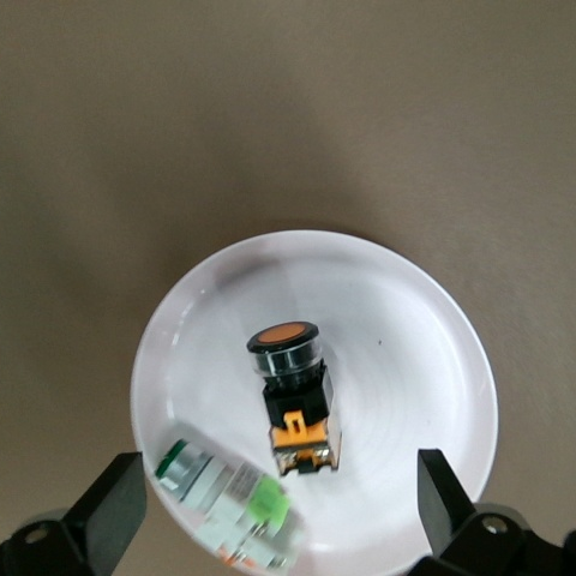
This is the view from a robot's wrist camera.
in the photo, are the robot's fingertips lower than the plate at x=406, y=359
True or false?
true
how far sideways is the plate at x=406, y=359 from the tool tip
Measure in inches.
2.4 right
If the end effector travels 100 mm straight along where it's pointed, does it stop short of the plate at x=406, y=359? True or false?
false
